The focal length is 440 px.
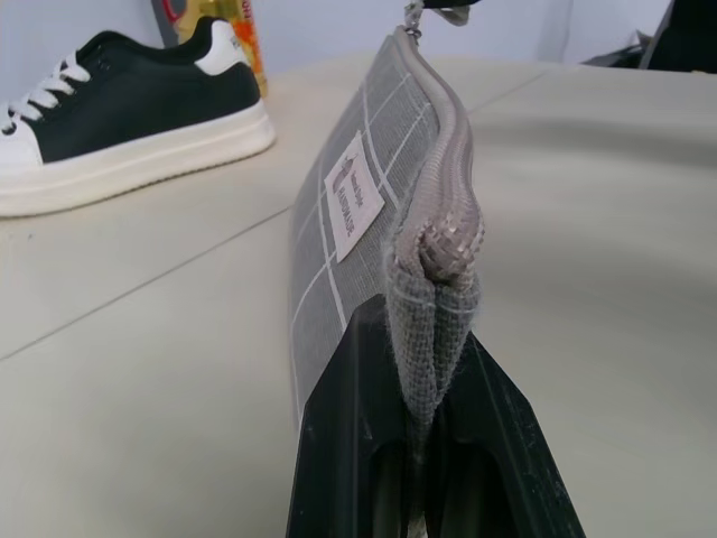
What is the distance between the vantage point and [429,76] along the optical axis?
0.428 ft

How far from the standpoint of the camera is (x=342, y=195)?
0.496 ft

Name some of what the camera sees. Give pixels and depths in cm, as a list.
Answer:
- grid pouch (359, 224): 13.3 cm

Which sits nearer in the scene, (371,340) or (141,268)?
(371,340)

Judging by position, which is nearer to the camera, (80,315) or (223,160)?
(80,315)

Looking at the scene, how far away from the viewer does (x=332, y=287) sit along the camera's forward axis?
5.42 inches

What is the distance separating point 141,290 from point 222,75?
0.211 metres

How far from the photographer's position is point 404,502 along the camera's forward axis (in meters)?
0.062

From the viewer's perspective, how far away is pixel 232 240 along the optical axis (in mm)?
281

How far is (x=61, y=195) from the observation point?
0.329m

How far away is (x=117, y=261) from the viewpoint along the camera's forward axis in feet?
0.892

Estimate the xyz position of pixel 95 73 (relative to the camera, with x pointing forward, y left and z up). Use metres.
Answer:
(0.322, 0.191, 0.145)

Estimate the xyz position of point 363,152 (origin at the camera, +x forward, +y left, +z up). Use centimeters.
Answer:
(15.1, -0.2, 4.0)

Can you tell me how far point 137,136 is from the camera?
1.121 feet

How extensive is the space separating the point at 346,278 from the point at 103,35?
0.331m

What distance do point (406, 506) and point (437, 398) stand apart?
1.6cm

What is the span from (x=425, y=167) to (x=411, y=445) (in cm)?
5.5

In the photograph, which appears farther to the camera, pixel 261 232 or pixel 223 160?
pixel 223 160
